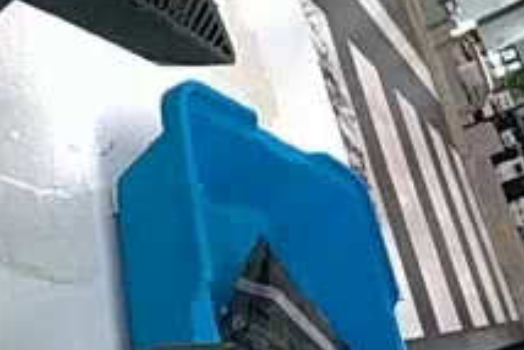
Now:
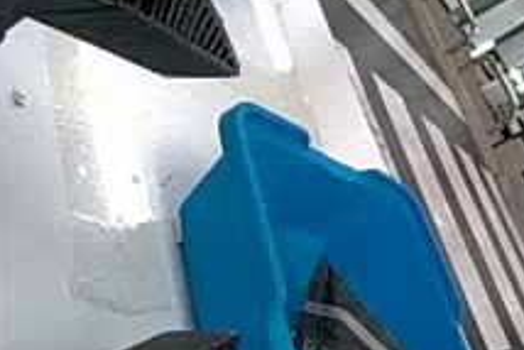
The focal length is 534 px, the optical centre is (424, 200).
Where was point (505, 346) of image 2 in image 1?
[456, 326]
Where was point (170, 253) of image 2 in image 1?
[104, 224]
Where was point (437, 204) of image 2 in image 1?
[402, 181]
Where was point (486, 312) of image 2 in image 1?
[441, 293]
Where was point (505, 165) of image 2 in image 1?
[474, 147]
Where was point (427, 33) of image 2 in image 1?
[408, 6]
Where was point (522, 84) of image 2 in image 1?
[499, 68]
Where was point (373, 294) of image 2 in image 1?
[313, 274]
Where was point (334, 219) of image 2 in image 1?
[279, 198]
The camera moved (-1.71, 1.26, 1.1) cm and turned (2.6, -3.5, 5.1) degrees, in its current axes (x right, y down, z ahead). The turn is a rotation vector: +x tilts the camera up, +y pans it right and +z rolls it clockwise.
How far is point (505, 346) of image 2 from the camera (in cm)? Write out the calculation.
In image 1: (456, 326)
Lens distortion: small
Without the rotation = (456, 326) rotated by (-2.6, 3.5, -5.1) degrees = (502, 348)
Disparity in x = 502 - 505 = -3 px, too small to triangulate
Depth by eye ≈ 370.2 cm
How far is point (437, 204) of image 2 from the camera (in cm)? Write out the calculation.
In image 1: (402, 181)
Lens distortion: small
Without the rotation = (402, 181) rotated by (-2.6, 3.5, -5.1) degrees = (434, 206)
Disparity in x = 434 - 437 = -3 px, too small to triangulate
Depth by eye ≈ 388.8 cm
